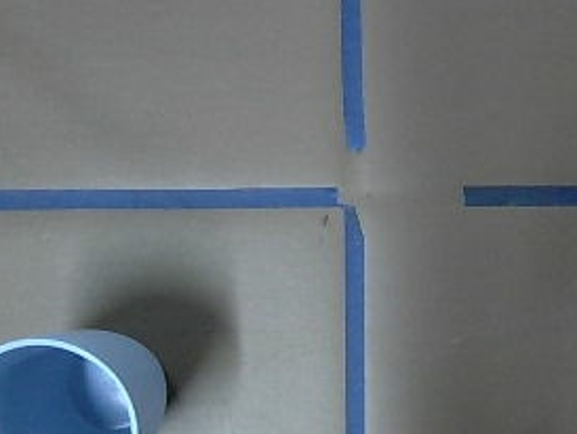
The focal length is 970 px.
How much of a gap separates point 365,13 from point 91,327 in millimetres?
212

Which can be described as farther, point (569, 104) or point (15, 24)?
point (15, 24)

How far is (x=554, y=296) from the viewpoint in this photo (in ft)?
1.598

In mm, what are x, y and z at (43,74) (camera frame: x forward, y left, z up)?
(514, 120, 70)

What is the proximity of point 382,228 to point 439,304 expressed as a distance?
0.049m

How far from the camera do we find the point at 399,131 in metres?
0.494

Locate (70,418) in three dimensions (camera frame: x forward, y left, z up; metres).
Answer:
(0.509, 0.110, -0.103)

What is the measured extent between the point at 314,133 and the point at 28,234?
15.4 centimetres

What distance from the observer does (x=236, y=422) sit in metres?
0.509

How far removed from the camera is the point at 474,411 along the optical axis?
49.4 centimetres

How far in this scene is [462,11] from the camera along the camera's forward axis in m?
0.489

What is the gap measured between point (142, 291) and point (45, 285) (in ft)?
0.161

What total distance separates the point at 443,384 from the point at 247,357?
0.336ft

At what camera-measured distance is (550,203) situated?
486mm

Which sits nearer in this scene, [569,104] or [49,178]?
[569,104]

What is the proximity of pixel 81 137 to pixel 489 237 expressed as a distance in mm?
212

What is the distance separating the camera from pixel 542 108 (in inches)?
19.09

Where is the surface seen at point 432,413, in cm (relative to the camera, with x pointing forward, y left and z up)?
(49.6, -7.4, -10.2)

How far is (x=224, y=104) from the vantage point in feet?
1.654

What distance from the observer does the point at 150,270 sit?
512 mm
